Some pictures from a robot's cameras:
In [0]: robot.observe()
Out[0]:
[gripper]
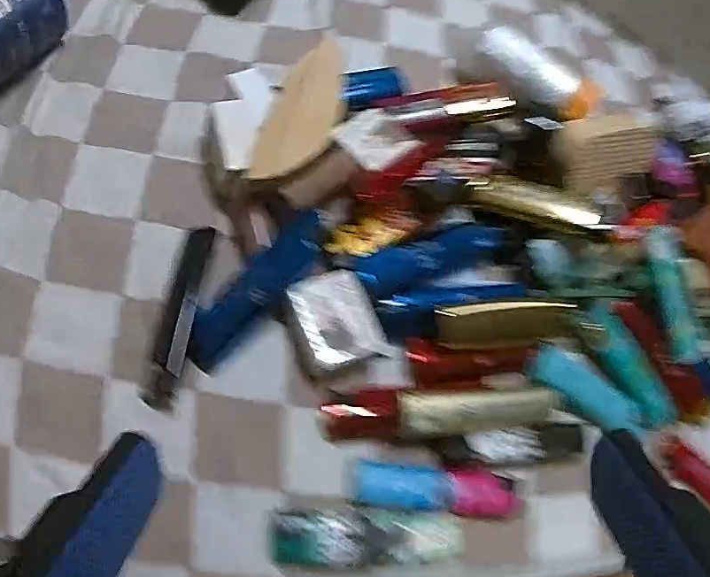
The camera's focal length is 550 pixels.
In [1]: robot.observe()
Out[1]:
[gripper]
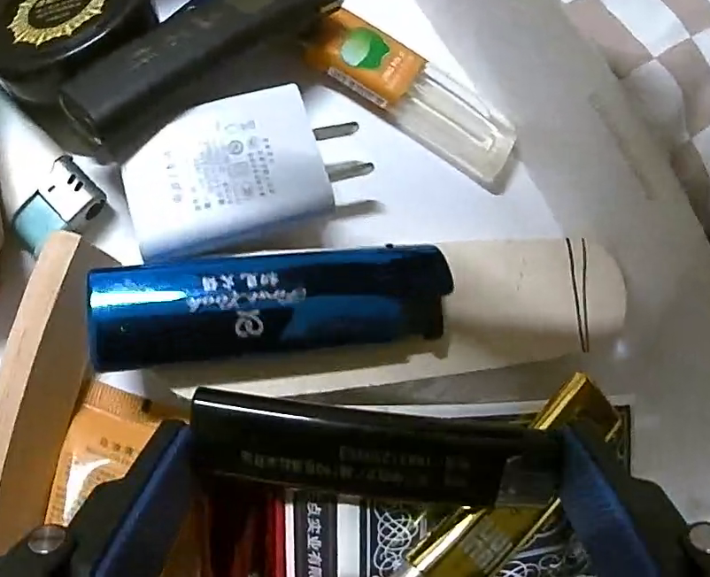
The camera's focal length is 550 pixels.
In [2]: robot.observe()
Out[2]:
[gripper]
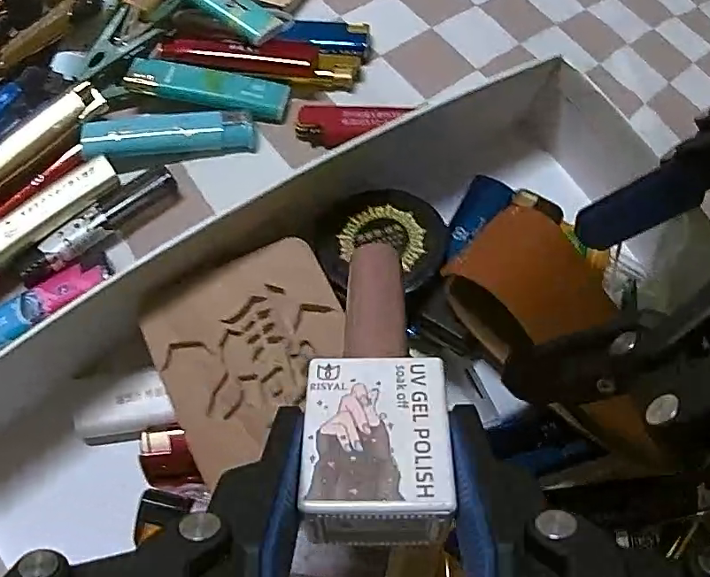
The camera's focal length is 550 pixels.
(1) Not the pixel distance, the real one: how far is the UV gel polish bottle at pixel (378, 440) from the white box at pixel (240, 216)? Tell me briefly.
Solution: roughly 91 mm
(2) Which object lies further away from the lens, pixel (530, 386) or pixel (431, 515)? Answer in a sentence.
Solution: I'd go with pixel (530, 386).
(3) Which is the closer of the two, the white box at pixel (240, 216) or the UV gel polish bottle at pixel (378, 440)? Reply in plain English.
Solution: The UV gel polish bottle, by the look of it.
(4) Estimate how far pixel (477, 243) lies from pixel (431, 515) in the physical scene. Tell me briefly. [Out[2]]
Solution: Looks like 95 mm.
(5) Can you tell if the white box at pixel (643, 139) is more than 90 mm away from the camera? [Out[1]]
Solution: Yes.
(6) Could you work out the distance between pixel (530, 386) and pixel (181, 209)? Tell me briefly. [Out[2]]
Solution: Close to 158 mm.
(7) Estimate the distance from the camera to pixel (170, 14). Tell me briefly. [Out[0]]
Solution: 289 mm from the camera.
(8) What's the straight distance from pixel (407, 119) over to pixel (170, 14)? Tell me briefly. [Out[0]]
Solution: Estimated: 161 mm.
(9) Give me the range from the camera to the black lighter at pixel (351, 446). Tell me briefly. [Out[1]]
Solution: Looks like 105 mm.
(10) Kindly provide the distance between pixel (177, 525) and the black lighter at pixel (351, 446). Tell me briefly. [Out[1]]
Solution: Close to 39 mm.
